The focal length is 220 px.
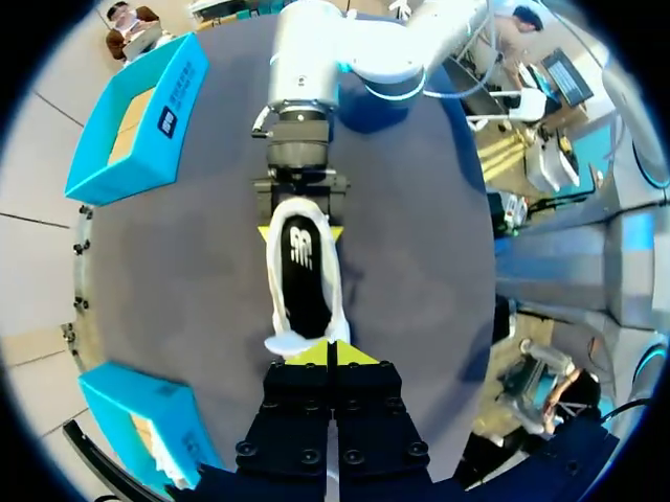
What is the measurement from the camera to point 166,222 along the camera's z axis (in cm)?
33.3

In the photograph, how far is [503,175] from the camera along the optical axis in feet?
4.11

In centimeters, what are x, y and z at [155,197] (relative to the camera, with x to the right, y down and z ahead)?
(-36.3, -12.0, 33.2)

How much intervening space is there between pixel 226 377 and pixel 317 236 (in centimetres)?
30.4

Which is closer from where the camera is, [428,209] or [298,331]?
[298,331]

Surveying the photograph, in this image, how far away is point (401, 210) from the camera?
0.37m

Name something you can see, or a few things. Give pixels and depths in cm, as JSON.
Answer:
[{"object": "shoe", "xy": [304, 267], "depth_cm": 31.2}]

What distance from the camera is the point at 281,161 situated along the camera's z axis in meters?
0.21

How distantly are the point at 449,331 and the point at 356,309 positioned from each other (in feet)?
0.63

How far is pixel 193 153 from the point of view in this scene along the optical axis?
1.124ft

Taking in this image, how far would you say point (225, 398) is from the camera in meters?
0.32

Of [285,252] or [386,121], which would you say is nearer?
[285,252]

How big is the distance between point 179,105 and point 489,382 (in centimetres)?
214.0

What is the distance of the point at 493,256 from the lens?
378 millimetres

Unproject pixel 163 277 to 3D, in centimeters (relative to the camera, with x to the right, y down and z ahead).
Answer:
(-32.0, 4.1, 32.8)

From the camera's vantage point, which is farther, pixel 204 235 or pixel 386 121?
pixel 386 121

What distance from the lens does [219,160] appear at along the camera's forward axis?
34.6 cm

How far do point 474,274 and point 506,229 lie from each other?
29.65 inches
